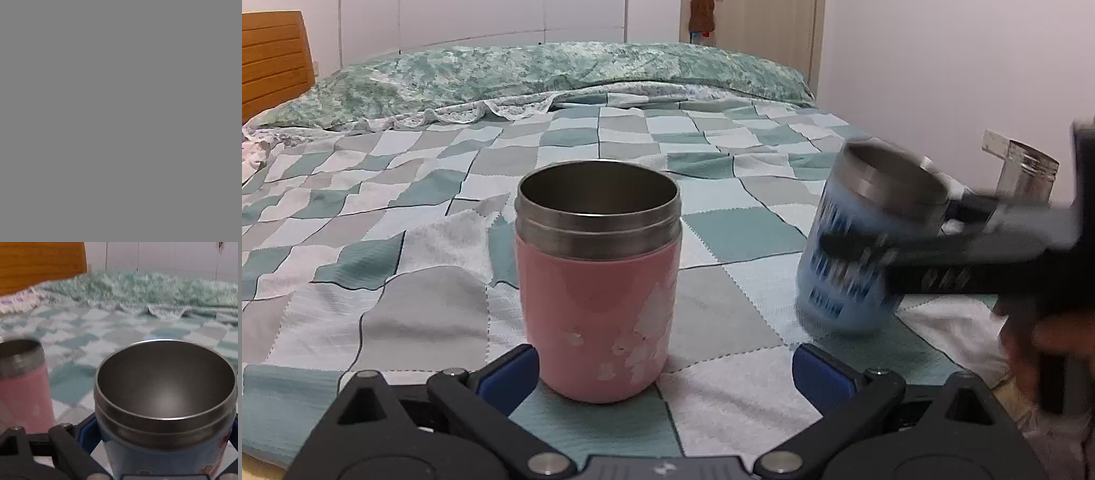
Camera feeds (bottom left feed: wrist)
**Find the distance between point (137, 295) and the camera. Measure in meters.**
Roughly 1.136 m.

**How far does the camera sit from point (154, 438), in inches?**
Roughly 3.7 in.

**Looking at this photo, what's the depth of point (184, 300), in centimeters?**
Roughly 95.7 cm.

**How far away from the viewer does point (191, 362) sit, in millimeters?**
Roughly 134 mm.

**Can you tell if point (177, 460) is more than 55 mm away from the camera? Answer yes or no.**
Yes.

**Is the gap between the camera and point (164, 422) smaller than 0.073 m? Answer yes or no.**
No.

